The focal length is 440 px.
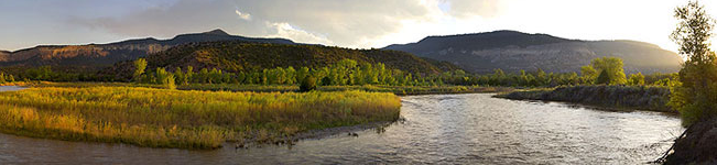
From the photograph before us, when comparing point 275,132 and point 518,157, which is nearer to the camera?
point 518,157

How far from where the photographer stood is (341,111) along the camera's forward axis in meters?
26.5

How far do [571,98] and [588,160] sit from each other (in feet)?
170

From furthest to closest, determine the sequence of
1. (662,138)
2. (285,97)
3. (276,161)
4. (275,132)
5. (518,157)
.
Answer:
(285,97)
(662,138)
(275,132)
(518,157)
(276,161)

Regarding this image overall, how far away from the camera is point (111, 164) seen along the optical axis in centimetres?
1148

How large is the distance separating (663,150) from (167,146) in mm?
18175

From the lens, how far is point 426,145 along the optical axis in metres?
17.8

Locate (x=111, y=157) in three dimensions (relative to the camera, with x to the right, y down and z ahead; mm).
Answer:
(-7365, 2254, 12383)

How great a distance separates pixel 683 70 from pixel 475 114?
1632cm

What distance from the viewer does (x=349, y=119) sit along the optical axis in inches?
973

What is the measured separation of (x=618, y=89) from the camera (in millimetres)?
57147

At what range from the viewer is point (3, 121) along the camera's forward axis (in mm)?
18123

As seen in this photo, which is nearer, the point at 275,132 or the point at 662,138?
the point at 275,132

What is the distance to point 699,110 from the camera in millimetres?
17615

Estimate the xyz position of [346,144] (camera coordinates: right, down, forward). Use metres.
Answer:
(-0.54, 2.40, 17.21)

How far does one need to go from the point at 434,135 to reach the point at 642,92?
40.9 metres

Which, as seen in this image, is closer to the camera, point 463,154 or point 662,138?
point 463,154

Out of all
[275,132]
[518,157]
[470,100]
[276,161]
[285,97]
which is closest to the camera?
[276,161]

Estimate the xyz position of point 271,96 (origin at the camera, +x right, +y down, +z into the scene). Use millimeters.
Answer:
(-6579, 1026, 32452)

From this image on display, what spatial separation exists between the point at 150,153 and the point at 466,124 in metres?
18.7

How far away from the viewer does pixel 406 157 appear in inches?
580

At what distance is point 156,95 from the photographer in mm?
32219

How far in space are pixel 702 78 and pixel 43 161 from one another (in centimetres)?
2281
